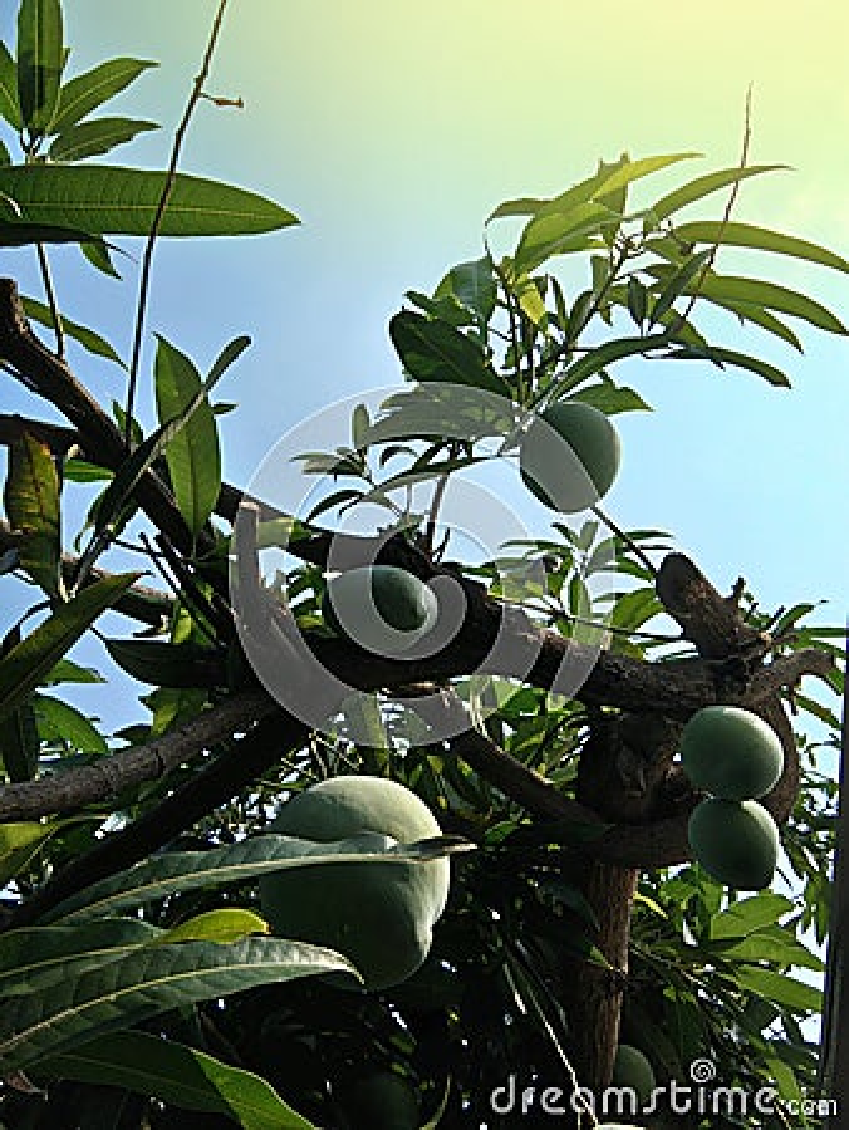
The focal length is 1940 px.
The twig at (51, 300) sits 99.5cm from the camera.
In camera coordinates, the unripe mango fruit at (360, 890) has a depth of 90.7cm.
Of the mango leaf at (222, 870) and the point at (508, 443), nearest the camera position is the mango leaf at (222, 870).
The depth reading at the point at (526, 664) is 117.4cm.
